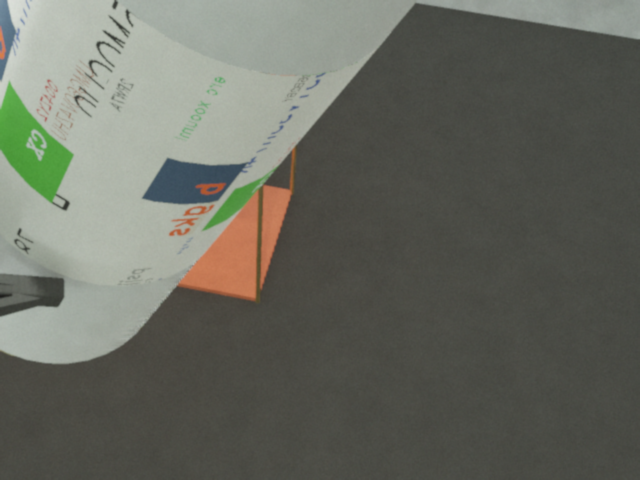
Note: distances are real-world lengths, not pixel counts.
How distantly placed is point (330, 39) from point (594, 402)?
4.766 feet

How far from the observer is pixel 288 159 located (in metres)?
1.895

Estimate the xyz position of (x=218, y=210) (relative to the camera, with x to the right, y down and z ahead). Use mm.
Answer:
(-28, -8, 242)

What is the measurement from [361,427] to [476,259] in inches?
18.17

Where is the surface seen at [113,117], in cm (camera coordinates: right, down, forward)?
(-4.7, -2.8, 19.7)

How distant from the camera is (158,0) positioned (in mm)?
166

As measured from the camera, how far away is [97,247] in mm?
247

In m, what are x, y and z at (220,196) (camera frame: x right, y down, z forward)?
(-0.026, -0.012, 0.232)

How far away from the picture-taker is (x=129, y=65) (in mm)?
183

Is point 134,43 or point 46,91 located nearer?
point 134,43

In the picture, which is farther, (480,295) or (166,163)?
(480,295)

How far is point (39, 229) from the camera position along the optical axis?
247 millimetres

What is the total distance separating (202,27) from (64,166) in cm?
6.9

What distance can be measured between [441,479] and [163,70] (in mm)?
1296

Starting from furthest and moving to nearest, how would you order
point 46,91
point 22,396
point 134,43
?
1. point 22,396
2. point 46,91
3. point 134,43

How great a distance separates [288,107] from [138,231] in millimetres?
66

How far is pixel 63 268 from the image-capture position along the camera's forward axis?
0.261m

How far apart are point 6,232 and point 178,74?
105 mm

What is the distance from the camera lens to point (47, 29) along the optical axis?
7.49 inches

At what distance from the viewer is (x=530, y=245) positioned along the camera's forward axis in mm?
1765

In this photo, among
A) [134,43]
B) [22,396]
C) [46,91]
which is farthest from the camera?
[22,396]

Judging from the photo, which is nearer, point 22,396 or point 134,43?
point 134,43

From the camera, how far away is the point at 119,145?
205mm
